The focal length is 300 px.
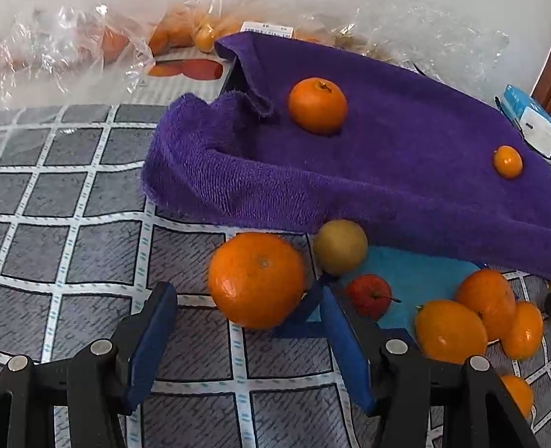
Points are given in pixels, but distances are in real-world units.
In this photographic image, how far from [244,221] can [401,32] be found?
344 millimetres

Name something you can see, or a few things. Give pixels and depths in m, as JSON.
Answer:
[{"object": "small red fruit", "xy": [370, 295], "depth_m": 0.124}]

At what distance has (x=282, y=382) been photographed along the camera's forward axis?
109 millimetres

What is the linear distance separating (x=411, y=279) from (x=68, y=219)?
0.614 feet

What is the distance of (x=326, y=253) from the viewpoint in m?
0.134

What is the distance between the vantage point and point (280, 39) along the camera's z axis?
250mm

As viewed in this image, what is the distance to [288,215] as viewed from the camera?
144 millimetres

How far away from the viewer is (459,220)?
14.4cm

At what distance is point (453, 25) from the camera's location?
29.0 centimetres

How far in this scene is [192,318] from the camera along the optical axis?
0.118 metres

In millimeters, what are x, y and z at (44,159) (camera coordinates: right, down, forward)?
(-147, -41, 149)

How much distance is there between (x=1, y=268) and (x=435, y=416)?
0.224m

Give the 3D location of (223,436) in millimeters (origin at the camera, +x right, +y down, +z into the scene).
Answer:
(-17, 79, 90)

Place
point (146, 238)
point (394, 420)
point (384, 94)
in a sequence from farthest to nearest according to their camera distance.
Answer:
point (384, 94) > point (146, 238) > point (394, 420)

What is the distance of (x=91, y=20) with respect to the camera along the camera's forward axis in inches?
7.37

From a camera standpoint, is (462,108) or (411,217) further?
(462,108)

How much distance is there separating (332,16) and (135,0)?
9.31 inches

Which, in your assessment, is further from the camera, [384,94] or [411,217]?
[384,94]
